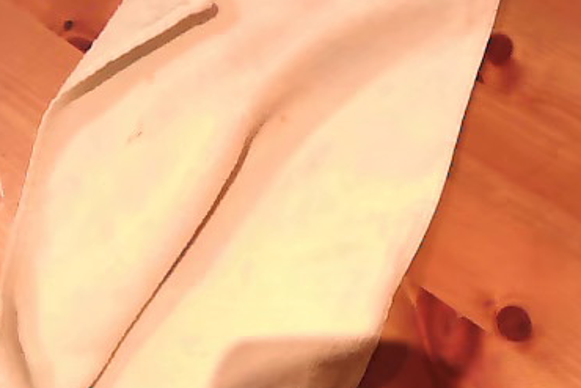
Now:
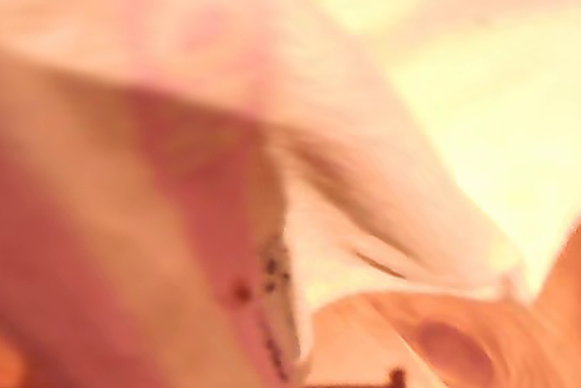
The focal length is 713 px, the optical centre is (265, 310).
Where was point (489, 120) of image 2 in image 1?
[285, 196]
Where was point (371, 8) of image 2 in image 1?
[177, 128]
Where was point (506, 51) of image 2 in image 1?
[294, 135]
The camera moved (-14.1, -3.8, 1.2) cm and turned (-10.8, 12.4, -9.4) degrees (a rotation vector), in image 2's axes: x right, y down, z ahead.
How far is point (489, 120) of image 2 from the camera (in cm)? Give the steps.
Match in image 1: (285, 196)
Lens distortion: small
Without the rotation = (285, 196) rotated by (10.8, -12.4, 9.4) degrees = (158, 41)
Shift in x = 158 - 489 = -331 px
Pixels from centre = 158 - 265 = -107 px
Depth = (focal length * move right - pixels from centre * move ahead) / shift = (713 * (-14.1) - (-107) * 1.2) / (-331) = (-10053.3 - (-128.4)) / (-331) = -9924.9 / (-331) = 30.0 cm
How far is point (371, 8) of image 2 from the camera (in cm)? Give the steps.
Match in image 1: (177, 128)
Lens distortion: small
Without the rotation = (177, 128) rotated by (10.8, -12.4, 9.4) degrees = (48, -65)
Shift in x = 48 - 371 = -323 px
Pixels from centre = 48 - 265 = -217 px
Depth = (focal length * move right - pixels from centre * move ahead) / shift = (713 * (-14.1) - (-217) * 1.2) / (-323) = (-10053.3 - (-260.4)) / (-323) = -9792.9 / (-323) = 30.3 cm
